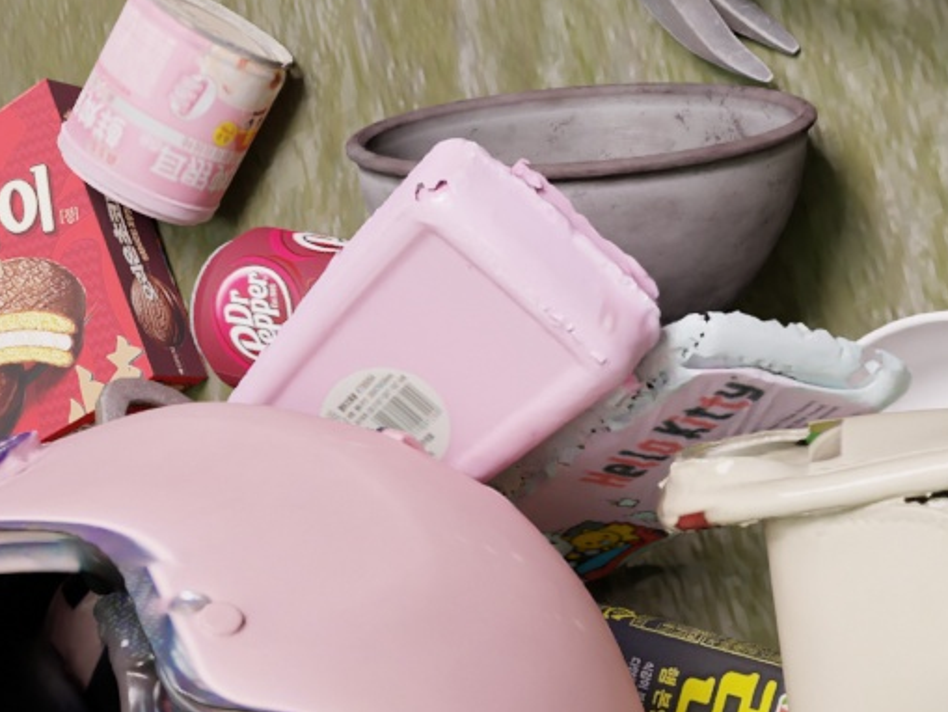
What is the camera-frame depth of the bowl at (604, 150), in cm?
54.0
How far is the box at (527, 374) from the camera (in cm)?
50.0
